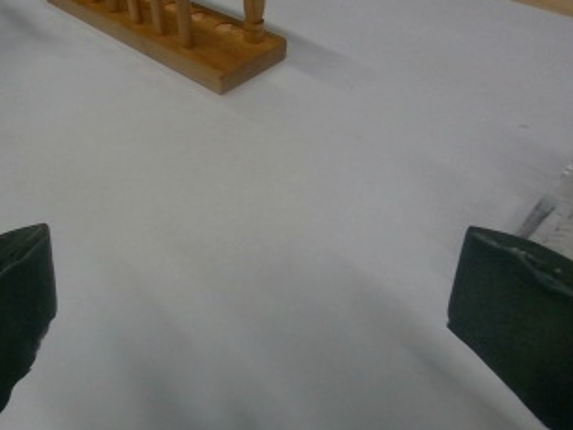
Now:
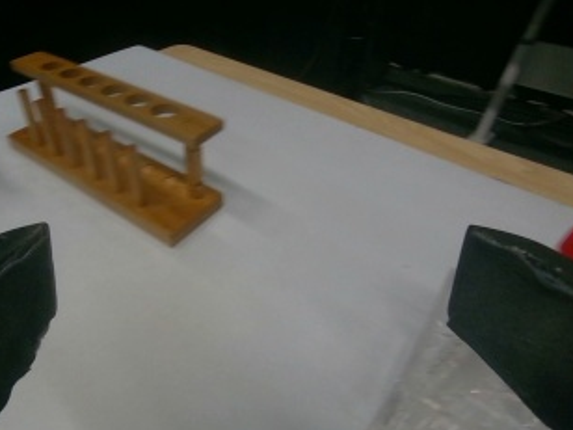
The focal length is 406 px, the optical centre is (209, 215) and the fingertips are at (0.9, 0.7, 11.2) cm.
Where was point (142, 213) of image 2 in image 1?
[188, 54]
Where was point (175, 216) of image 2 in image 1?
[228, 58]
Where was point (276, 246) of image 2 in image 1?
[353, 100]
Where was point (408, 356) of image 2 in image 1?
[523, 218]
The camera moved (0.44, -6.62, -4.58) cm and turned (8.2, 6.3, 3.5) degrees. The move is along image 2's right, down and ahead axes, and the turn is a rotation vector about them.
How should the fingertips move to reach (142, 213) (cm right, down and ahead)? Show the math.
Match in image 1: (188, 54)
Lens distortion: small
Without the rotation = (188, 54) rotated by (-8.2, -6.3, -3.5) degrees = (137, 119)
Shift in y = 119 - 213 = -94 px
Pixels from centre = 119 - 215 = -96 px
Depth = (focal length × move down - pixels from centre × move ahead) / shift = (406 × (-6.62) - (-96) × (-4.58)) / (-94) = (-2687.72 - 439.68) / (-94) = -3127.4 / (-94) = 33.3 cm
Right of the camera = (x - centre x) × depth / focal length = (142 - 209) × 33.3 / 406 = -5.5 cm
Down from the camera = (y - centre y) × depth / focal length = (213 - 215) × 33.3 / 406 = -0.2 cm
From the fingertips = (right, down, depth) - fingertips = (-5.5, -0.2, 33.3) - (0.9, 0.7, 11.2) = (-6.4, -0.9, 22.1) cm
Between the fingers? no
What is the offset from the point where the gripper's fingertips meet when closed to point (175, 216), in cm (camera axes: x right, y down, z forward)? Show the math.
Match in image 1: (228, 58)
Lens distortion: small
Without the rotation = (228, 58) rotated by (-8.2, -6.3, -3.5) degrees = (176, 122)
Shift in y = 122 - 216 = -94 px
Pixels from centre = 122 - 215 = -93 px
Depth = (focal length × move down - pixels from centre × move ahead) / shift = (406 × (-6.62) - (-93) × (-4.58)) / (-94) = (-2687.72 - 425.94) / (-94) = -3113.66 / (-94) = 33.1 cm
Right of the camera = (x - centre x) × depth / focal length = (175 - 209) × 33.1 / 406 = -2.8 cm
Down from the camera = (y - centre y) × depth / focal length = (216 - 215) × 33.1 / 406 = 0.1 cm
From the fingertips = (right, down, depth) - fingertips = (-2.8, 0.1, 33.1) - (0.9, 0.7, 11.2) = (-3.7, -0.6, 21.9) cm
Between the fingers? no
